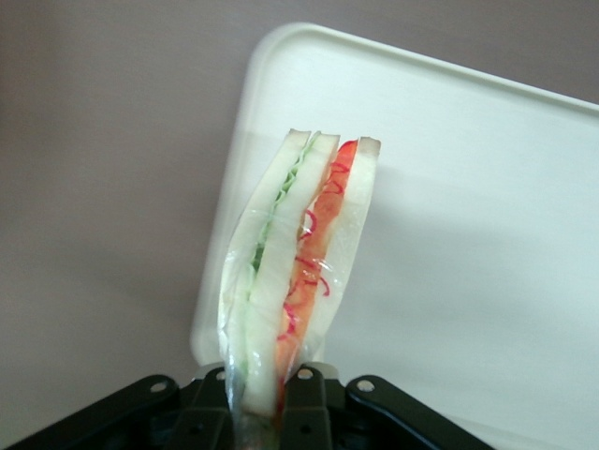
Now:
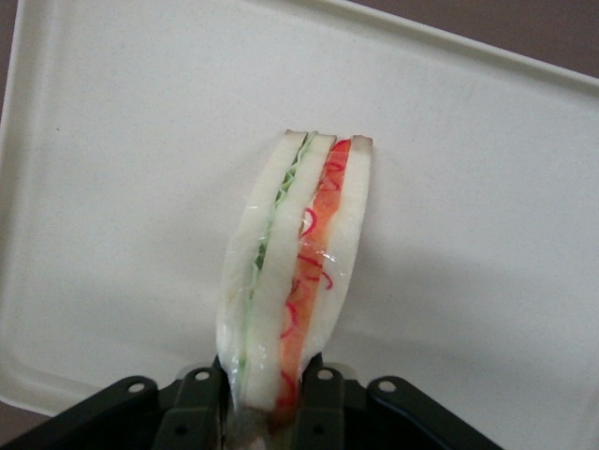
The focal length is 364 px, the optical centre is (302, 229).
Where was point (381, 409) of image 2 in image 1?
on the gripper
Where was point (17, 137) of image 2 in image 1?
[234, 184]
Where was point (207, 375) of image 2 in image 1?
on the gripper
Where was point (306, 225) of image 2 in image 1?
moved
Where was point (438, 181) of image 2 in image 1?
[567, 215]
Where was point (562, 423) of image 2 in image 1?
out of view
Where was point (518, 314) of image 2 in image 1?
out of view
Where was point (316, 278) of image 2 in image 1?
moved
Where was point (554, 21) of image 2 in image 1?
out of view
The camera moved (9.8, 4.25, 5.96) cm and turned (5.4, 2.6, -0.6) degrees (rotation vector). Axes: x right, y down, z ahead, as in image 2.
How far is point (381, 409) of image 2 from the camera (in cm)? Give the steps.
Same point in image 1: it moves with the camera, so can't triangulate
Estimated depth ~ 10.3 cm
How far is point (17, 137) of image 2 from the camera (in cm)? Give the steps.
Same point in image 1: (234, 184)
Lens distortion: small
Without the rotation = (234, 184) rotated by (-5.4, -2.6, 0.6) degrees = (218, 217)
Disparity in x = 218 - 17 = 201 px
Pixels from centre = 218 - 302 = -84 px
Depth = (focal length * move right - pixels from centre * move ahead) / disparity = (364 * 9.8 - (-84) * 5.96) / 201 = (3567.2 - (-500.64)) / 201 = 4067.84 / 201 = 20.2 cm
